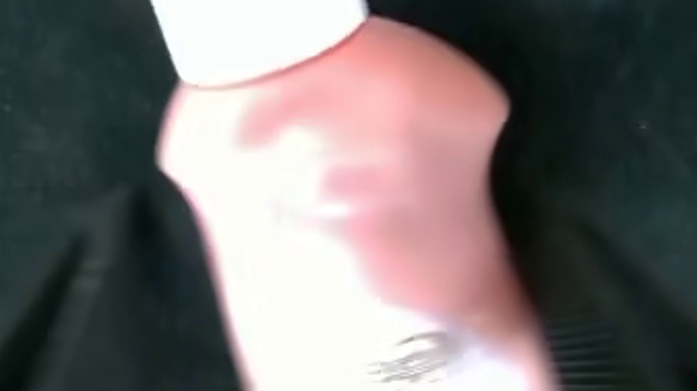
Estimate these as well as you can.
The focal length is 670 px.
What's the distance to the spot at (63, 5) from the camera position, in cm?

The spot at (63, 5) sits about 10 cm away.

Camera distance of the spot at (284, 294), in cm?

Roughly 10 cm.

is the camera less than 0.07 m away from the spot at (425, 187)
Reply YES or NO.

NO

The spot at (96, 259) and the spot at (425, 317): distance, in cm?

My estimate is 5 cm.

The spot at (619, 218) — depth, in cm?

Roughly 14 cm from the viewpoint.

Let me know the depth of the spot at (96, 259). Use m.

Estimated at 0.10 m.

